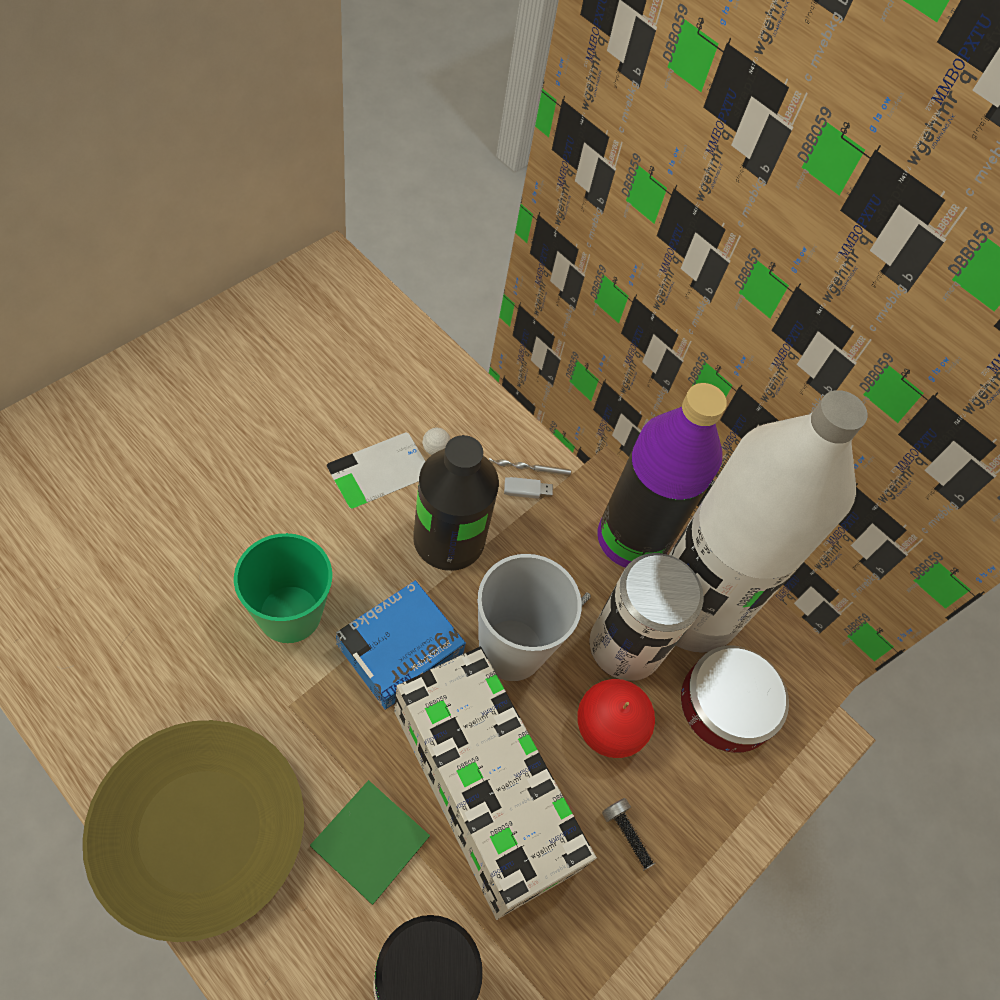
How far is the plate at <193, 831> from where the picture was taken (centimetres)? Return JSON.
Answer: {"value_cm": 71.1}
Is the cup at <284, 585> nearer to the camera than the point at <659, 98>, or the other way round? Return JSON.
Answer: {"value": "cup at <284, 585>"}
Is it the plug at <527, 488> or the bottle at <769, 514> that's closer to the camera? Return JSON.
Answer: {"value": "bottle"}
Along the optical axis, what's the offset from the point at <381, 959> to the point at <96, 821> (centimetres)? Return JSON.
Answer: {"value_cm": 11.1}
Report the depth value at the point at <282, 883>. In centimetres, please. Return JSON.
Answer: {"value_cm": 68.3}
